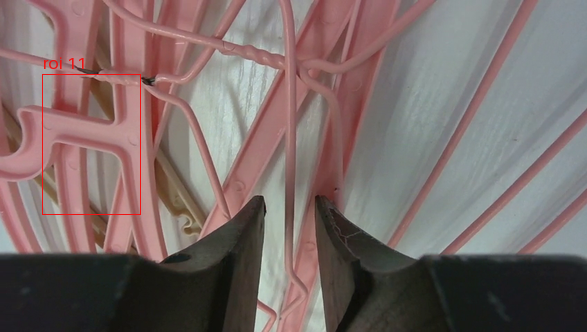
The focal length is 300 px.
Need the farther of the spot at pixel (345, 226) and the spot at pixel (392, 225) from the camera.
The spot at pixel (392, 225).
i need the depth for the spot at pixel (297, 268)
17.8 centimeters.
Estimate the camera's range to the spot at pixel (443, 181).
14.6 centimeters.
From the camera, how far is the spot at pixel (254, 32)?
13.4 centimeters.
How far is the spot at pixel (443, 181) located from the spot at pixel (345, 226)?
7.3 centimeters.
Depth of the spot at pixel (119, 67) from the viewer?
13.4 centimeters.
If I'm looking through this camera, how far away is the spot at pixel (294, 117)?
13.4 centimeters.
